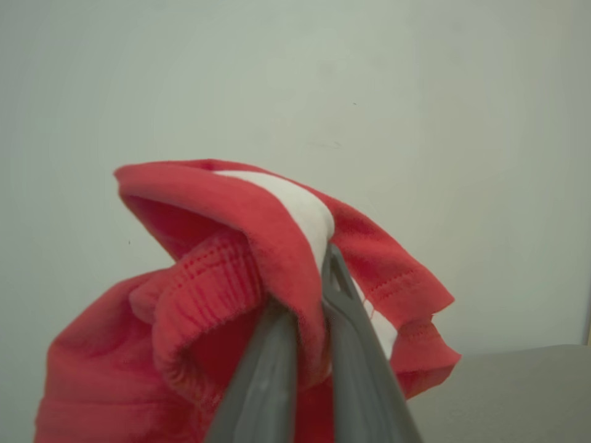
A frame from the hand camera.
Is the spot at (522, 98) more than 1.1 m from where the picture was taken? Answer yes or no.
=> No.
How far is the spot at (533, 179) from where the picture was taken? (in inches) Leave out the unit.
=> 32.5
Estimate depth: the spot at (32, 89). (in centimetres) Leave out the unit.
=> 60.5
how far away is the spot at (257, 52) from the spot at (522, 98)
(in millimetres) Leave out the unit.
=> 729
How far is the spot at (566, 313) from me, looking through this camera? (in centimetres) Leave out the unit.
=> 88.8
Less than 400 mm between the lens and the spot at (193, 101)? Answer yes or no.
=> No.
